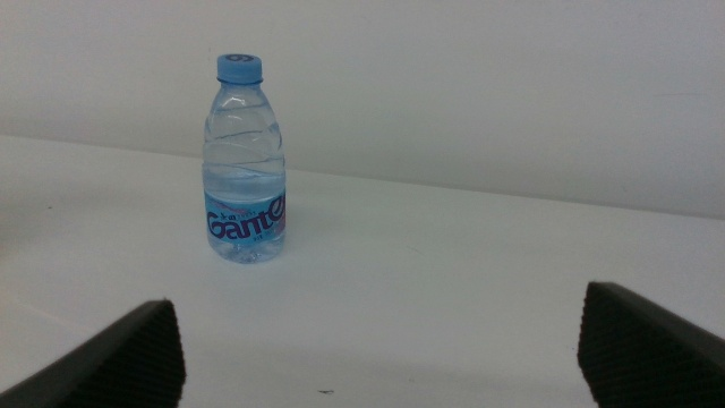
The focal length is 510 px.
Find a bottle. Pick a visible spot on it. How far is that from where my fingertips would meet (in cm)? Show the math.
Where the fingertips would meet: pixel (386, 344), depth ≈ 11.9 cm
Bottle: pixel (242, 166), depth ≈ 38.6 cm
Forward = object depth − fingertip depth = 38.6 − 11.9 = 26.7 cm
Right of the fingertips ≈ -9.1 cm
Down from the fingertips ≈ -6.3 cm
Straight-line distance = √(forward² + right² + down²) = √(26.7² + (-9.1)² + (-6.3)²) = 28.9 cm
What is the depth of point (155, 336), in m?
0.11
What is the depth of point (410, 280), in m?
0.44
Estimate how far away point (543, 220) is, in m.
0.56
